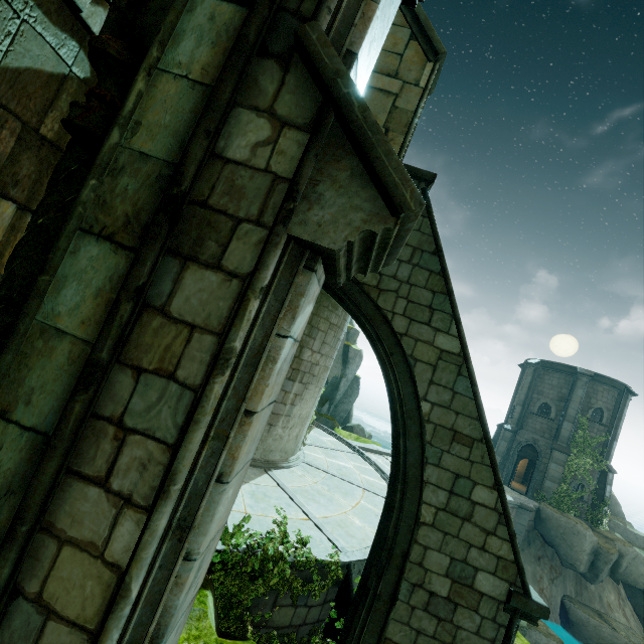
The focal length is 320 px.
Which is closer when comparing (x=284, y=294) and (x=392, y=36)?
(x=284, y=294)

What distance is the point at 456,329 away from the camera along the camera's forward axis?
5.39 m

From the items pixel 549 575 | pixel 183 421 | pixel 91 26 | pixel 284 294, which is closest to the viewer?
pixel 183 421

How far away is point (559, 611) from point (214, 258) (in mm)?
27119

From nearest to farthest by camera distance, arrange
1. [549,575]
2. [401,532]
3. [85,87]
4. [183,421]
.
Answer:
1. [183,421]
2. [85,87]
3. [401,532]
4. [549,575]

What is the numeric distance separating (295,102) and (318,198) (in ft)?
1.85

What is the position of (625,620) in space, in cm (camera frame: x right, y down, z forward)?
(1728, 1700, 1834)

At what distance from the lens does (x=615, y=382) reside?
22375 mm

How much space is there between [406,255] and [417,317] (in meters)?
1.11

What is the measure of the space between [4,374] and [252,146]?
65.8 inches

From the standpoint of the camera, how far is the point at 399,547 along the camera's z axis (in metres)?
5.11

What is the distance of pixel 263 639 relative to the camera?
591cm

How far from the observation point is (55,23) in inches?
148

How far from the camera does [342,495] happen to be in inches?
412

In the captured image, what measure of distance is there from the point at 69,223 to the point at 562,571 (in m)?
28.1

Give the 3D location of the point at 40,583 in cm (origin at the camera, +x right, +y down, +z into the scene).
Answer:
(-131, 121, 149)

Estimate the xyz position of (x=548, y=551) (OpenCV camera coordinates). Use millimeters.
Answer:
(13962, 14147, 19812)

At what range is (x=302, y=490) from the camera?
9672mm

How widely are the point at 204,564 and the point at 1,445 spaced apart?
48.8 inches

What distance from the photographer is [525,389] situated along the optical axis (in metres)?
25.1

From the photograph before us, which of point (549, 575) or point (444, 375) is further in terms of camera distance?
point (549, 575)

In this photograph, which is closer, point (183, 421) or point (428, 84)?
point (183, 421)

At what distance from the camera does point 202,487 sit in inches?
64.9
